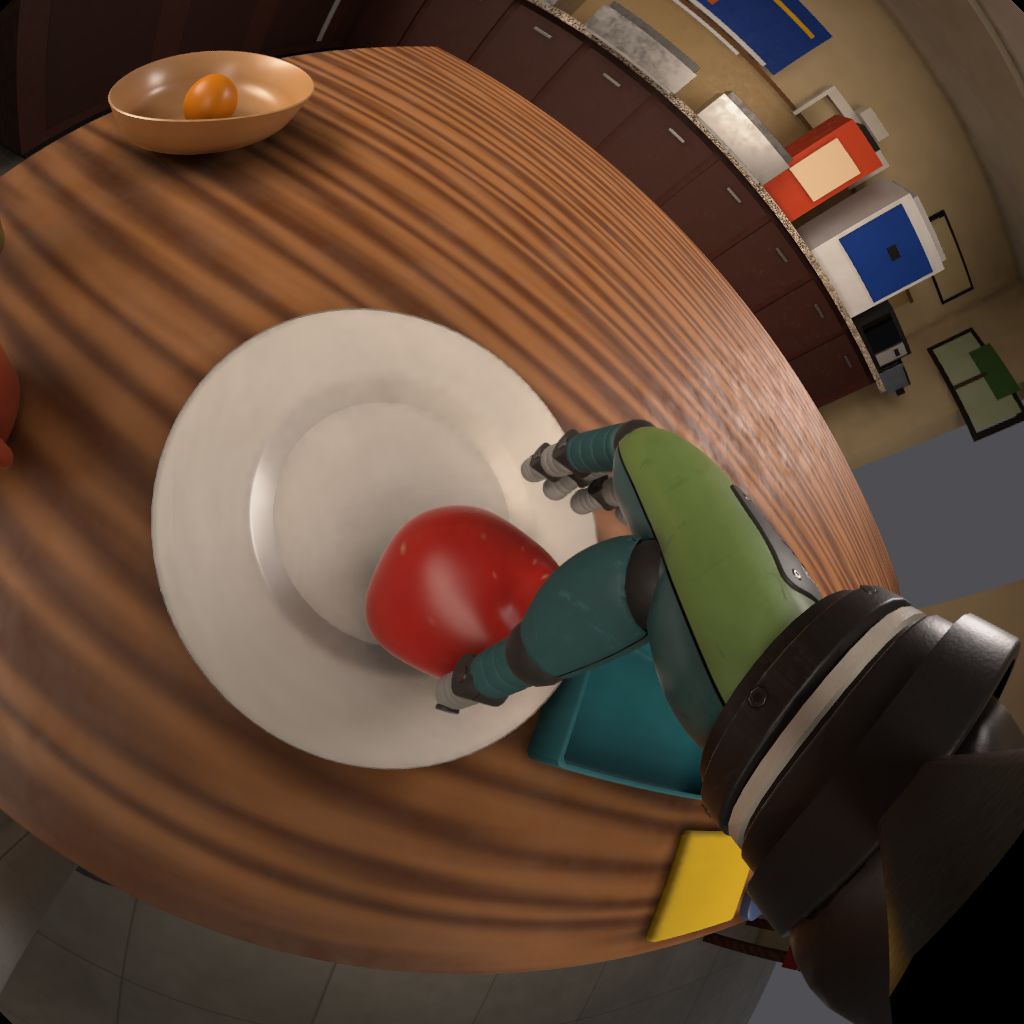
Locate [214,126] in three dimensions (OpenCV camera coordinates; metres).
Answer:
(-0.225, -0.292, 0.174)

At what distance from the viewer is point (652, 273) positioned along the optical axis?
1.919ft

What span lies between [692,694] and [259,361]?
251mm

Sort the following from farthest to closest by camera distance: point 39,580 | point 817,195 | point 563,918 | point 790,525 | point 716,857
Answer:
point 817,195 > point 790,525 > point 716,857 > point 563,918 > point 39,580

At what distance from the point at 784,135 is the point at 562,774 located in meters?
3.945

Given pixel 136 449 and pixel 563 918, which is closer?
pixel 136 449

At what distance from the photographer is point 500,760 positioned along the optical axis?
9.38 inches

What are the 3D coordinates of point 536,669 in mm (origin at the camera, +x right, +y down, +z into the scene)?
(7, 45, 119)

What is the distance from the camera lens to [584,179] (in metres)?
0.591

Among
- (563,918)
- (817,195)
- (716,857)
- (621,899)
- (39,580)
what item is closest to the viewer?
(39,580)

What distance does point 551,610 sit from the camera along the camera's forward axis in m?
0.107

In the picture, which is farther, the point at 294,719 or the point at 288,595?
the point at 288,595

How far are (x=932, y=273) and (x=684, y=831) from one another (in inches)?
136.18

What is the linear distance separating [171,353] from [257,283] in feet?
0.264

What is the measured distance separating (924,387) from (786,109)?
2498 mm

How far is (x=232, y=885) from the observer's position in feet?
0.422

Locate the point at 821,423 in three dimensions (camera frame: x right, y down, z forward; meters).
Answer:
(0.905, -0.259, 1.018)

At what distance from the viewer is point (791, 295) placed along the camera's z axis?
225.3cm

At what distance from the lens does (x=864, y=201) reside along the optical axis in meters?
1.610

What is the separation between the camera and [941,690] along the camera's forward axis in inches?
1.24

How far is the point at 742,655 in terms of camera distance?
0.066 meters

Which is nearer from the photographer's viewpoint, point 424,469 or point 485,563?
point 485,563

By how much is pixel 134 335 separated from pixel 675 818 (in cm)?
55.5
